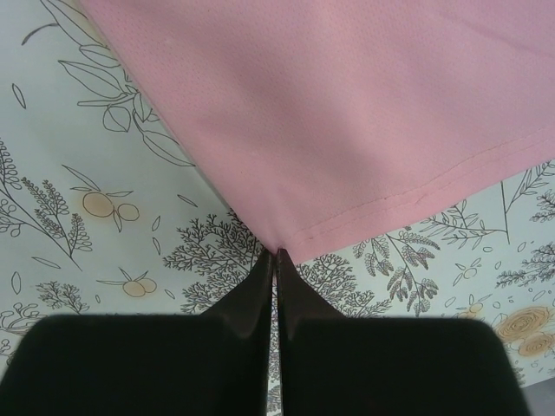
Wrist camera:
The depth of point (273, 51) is 4 in.
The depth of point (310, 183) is 5 in.
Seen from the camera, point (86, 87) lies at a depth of 4 in.
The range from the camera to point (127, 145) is 5 in.
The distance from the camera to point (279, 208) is 5 in.
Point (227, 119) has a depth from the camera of 5 in.
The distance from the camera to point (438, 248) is 7 in.
